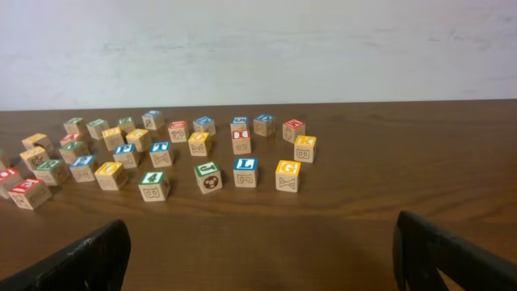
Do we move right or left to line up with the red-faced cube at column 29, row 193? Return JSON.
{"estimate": "left"}
